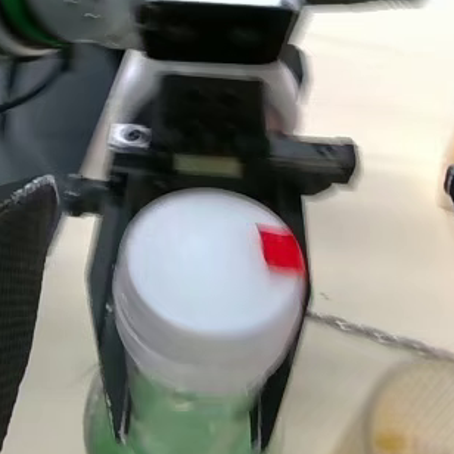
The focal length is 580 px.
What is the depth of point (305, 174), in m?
0.17
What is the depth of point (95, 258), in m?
0.16
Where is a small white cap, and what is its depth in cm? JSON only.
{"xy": [207, 314], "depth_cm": 9.7}
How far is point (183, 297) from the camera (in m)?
0.10
